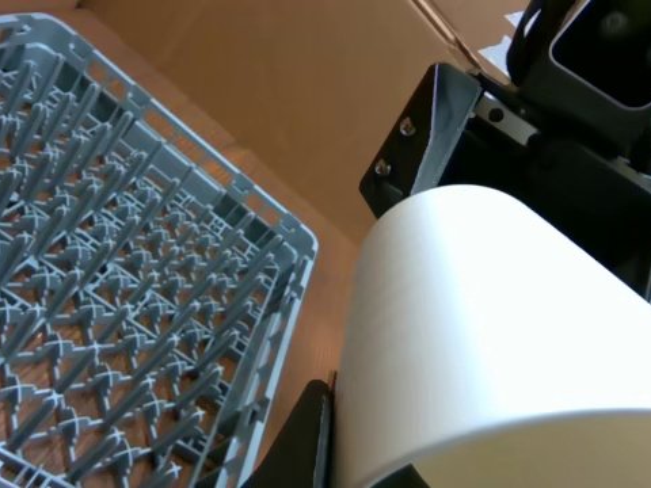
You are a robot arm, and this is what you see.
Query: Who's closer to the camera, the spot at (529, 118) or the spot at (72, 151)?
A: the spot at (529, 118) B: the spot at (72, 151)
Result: A: the spot at (529, 118)
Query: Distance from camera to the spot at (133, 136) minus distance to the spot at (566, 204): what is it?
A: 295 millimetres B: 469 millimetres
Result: B: 469 millimetres
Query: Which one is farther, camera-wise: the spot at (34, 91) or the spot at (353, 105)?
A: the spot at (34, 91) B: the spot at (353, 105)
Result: B: the spot at (353, 105)
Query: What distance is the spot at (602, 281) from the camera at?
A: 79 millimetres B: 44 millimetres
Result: A: 79 millimetres
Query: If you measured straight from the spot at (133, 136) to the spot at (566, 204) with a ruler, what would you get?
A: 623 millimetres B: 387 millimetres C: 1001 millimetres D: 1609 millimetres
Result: A: 623 millimetres
